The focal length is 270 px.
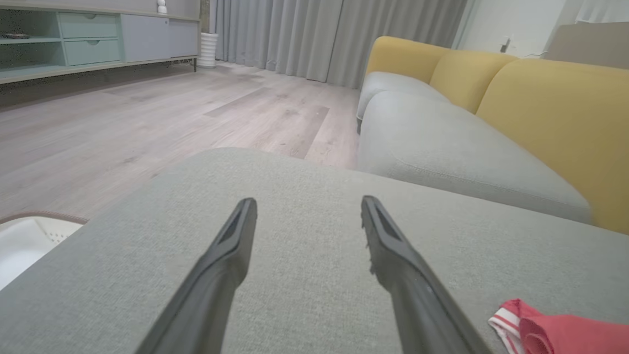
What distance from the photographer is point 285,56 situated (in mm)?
3672

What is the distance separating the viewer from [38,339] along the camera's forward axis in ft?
0.567

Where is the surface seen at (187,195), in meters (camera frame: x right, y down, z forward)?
(-0.165, 0.024, 0.344)

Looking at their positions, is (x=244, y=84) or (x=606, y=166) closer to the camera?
(x=606, y=166)

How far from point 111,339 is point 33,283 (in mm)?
106

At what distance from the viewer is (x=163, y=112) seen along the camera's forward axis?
5.257 feet

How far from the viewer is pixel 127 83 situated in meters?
1.995

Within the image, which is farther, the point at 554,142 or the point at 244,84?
the point at 244,84

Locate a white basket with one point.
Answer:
(4, 253)

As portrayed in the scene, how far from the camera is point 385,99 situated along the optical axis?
1358mm

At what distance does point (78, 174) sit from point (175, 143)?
1.379ft

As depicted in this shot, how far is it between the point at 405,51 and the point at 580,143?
7.012 ft

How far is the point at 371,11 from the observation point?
10.865 feet

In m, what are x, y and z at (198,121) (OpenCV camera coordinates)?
(-0.688, -0.327, 1.579)

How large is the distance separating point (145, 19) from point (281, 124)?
1333mm

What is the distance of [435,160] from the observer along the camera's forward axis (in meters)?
0.701

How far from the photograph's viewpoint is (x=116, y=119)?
1402 millimetres

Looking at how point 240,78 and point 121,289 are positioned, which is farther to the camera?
point 240,78
